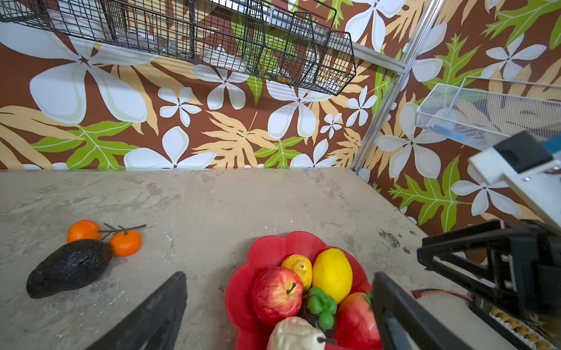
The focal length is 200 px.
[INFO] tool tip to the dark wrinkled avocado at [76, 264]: 30.6 centimeters
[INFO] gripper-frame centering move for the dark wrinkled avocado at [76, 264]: left: 25.6 centimeters and down: 12.2 centimeters
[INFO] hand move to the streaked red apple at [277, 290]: right: 0.0 centimeters, down: 16.2 centimeters and forward: 10.7 centimeters
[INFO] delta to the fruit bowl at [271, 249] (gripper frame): left: 1.0 centimeters, down: 19.1 centimeters and forward: 20.1 centimeters
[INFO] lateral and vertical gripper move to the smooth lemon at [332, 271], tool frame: right: 8.9 centimeters and down: 19.2 centimeters
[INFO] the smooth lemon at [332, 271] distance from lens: 32.2 centimeters
